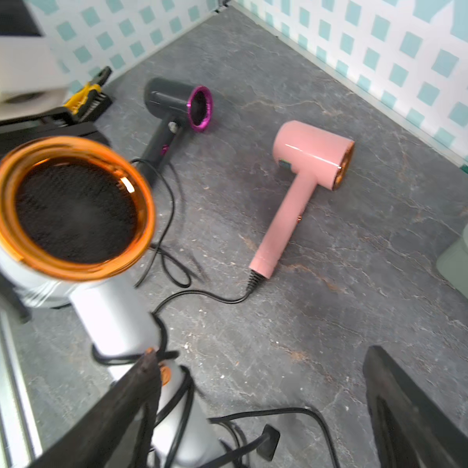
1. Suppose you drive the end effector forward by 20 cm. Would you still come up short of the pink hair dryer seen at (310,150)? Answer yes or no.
yes
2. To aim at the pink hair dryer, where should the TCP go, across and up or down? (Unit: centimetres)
right: 7.7 cm and up: 0.9 cm
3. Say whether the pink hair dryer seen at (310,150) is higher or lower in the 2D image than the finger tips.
higher
